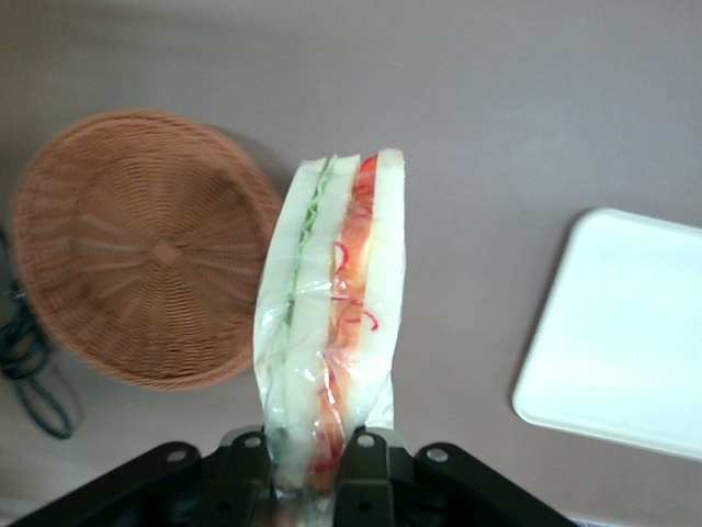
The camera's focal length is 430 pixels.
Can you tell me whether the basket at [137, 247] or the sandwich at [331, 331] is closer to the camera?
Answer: the sandwich
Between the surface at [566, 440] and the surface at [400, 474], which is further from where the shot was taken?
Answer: the surface at [566, 440]
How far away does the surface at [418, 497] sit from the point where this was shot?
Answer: 10.5 cm
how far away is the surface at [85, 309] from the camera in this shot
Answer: 48.1 cm
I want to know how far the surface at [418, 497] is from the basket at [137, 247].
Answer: 45.4 cm
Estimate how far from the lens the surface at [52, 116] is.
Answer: 44.9 cm
